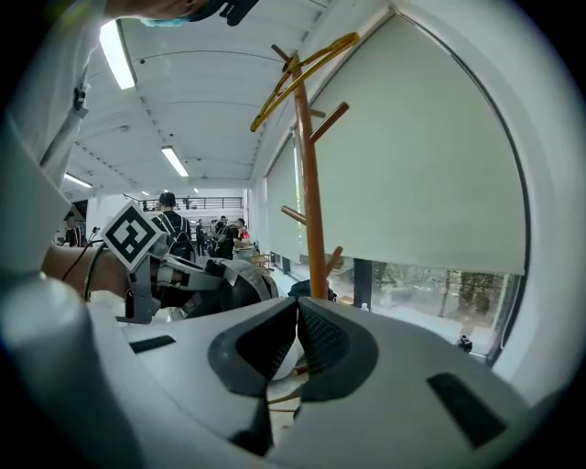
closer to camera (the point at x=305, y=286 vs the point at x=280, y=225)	The point at x=305, y=286
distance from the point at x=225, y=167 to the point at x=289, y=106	2.30 m
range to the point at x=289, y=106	1.36 m
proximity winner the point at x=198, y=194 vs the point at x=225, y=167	The point at x=225, y=167
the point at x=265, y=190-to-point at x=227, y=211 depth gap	1.13 m
